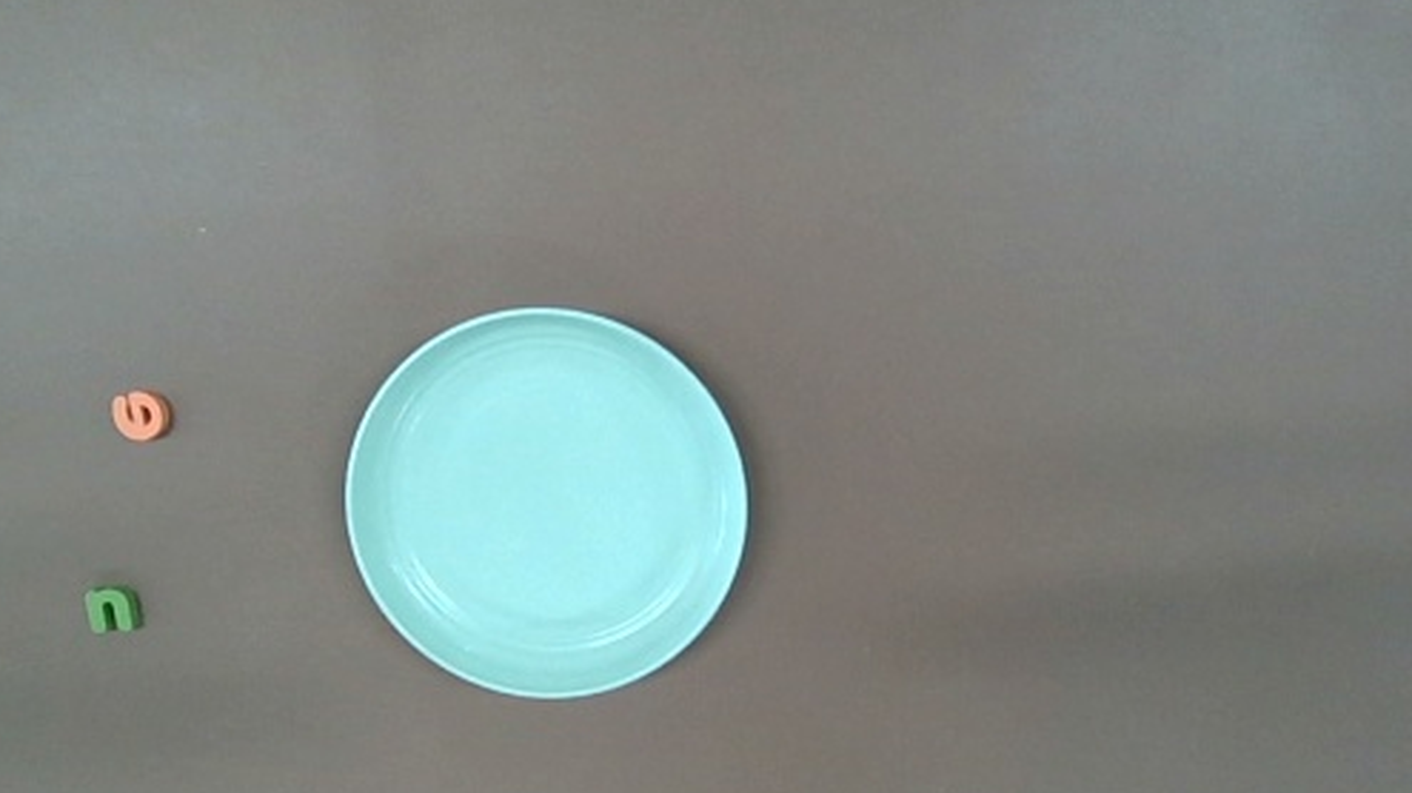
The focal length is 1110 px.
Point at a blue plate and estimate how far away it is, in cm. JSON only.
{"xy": [546, 480], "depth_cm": 56.0}
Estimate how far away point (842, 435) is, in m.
0.553
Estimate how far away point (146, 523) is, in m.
0.580
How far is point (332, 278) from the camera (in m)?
0.549
